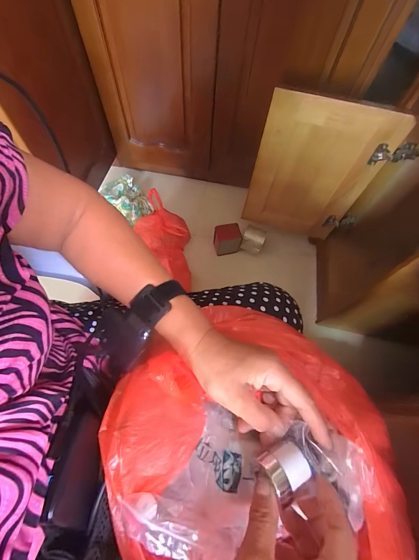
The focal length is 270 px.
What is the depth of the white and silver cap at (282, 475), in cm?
24.0
